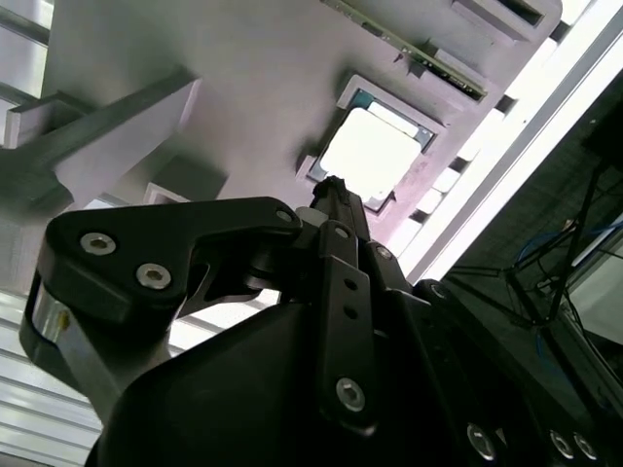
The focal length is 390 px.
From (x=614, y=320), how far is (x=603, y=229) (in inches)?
17.88

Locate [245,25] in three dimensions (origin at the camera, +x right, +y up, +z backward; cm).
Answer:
(-3.2, 10.1, -18.8)

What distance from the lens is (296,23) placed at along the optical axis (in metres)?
0.187

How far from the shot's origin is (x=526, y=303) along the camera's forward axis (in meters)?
1.013

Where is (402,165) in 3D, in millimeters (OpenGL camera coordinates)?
(49, 34, -205)

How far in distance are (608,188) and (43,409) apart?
135.9cm

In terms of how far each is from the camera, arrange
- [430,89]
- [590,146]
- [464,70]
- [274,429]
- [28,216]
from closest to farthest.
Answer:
[274,429] → [28,216] → [464,70] → [430,89] → [590,146]

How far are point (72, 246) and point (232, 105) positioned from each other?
154 millimetres

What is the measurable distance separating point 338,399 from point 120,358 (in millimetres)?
40

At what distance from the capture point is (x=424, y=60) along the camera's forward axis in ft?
0.563

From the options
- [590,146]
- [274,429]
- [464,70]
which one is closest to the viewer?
[274,429]

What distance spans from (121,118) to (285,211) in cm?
6.9

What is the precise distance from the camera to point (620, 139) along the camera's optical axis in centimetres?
103.1

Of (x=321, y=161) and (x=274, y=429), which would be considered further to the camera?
(x=321, y=161)

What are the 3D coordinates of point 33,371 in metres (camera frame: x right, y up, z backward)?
(-0.250, -0.127, -0.344)

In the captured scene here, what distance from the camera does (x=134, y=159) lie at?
16.1 cm

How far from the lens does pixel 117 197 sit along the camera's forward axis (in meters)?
0.252

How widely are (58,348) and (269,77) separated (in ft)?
0.534

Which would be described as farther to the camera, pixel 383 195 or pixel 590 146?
pixel 590 146

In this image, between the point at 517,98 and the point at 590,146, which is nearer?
the point at 517,98

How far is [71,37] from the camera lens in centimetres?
19.5

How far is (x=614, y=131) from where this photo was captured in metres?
1.022

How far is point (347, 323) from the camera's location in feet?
0.268
